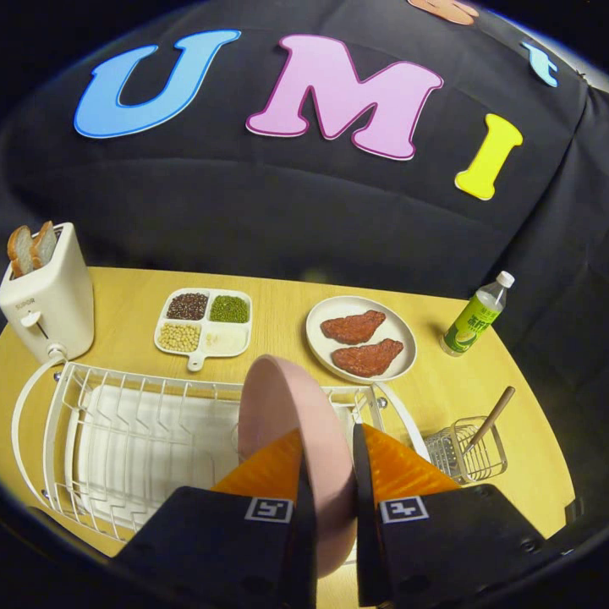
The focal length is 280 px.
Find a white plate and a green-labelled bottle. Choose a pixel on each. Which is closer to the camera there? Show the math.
White plate: at (334, 307), depth ~ 50.8 cm
Green-labelled bottle: at (485, 307), depth ~ 43.3 cm
Depths: 43.3 < 50.8
Answer: green-labelled bottle
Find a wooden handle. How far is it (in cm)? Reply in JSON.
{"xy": [507, 394], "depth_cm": 28.4}
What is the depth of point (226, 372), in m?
0.359
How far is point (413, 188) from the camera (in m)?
0.542
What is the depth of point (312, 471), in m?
0.087
